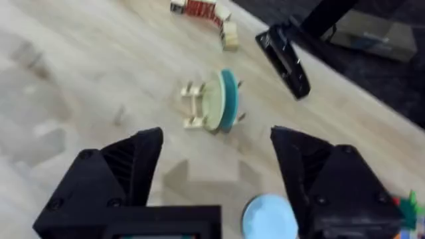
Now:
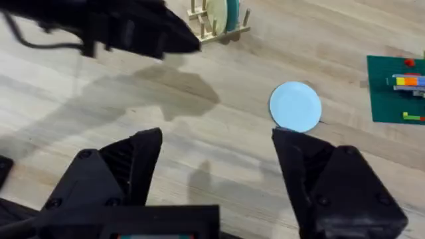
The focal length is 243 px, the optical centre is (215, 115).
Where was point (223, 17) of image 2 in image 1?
[217, 118]
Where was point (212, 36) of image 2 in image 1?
[202, 124]
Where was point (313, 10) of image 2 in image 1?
[312, 119]
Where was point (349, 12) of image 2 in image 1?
[347, 131]
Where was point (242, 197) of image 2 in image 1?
out of view
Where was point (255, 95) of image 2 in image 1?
[231, 203]
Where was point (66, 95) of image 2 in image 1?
[12, 152]
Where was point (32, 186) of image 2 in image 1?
out of view
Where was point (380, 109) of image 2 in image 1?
out of view
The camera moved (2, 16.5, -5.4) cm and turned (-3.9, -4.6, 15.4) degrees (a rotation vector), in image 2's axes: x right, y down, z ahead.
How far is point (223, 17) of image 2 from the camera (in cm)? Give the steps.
Match in image 1: (217, 118)
Lens distortion: small
With the camera's turn undone = (217, 118) rotated by (3.9, 4.6, -15.4) degrees = (235, 98)
Disparity in y = 98 - 17 = 81 px
Pixels from centre = 98 - 115 = -17 px
Depth = (focal length · move down - pixels from centre · move ahead) / disparity = (243 · 16.5 - (-17) · (-5.4)) / 81 = (4009.5 - 91.8) / 81 = 3917.7 / 81 = 48.4 cm
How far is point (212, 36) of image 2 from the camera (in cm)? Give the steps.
Match in image 1: (202, 124)
Lens distortion: small
With the camera's turn undone = (202, 124) rotated by (3.9, 4.6, -15.4) degrees = (222, 108)
Disparity in y = 108 - 36 = 72 px
Pixels from centre = 108 - 115 = -7 px
Depth = (focal length · move down - pixels from centre · move ahead) / disparity = (243 · 16.5 - (-7) · (-5.4)) / 72 = (4009.5 - 37.8) / 72 = 3971.7 / 72 = 55.2 cm
